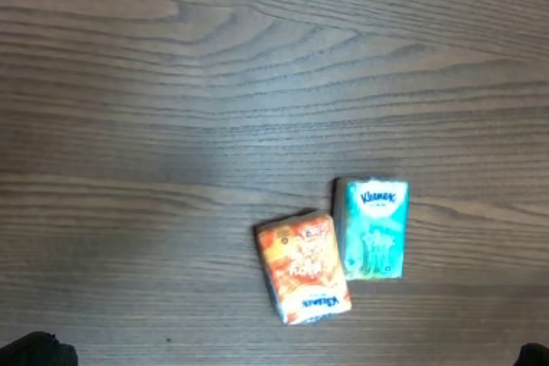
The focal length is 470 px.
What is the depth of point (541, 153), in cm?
40.2
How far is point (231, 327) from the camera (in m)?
0.355
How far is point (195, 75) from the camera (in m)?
0.321
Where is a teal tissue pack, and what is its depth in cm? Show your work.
Location: (372, 201)
Edges: (371, 179), (371, 278)
Size in the image = 278 − 179 = 99 px
Physical size ≈ 7.3 cm
Depth = focal length × physical size ÷ size in the image = 470 × 7.3 ÷ 99 = 34.7 cm
